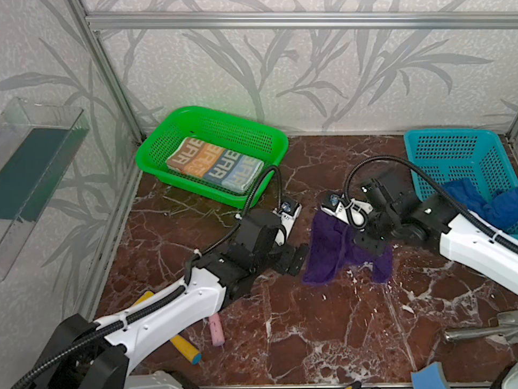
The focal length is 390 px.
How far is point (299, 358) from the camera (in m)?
0.826
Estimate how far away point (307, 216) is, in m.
1.050
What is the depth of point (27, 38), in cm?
79.9
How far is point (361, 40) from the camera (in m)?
1.039
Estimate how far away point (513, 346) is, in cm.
84.2
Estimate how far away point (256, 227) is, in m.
0.643
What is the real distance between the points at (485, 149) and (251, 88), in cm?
69.3
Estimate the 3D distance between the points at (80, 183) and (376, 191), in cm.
77.4
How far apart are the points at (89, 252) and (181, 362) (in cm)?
41.3
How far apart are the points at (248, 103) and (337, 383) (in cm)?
78.9
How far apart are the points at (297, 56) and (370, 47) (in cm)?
19.9
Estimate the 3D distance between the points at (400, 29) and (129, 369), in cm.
93.1
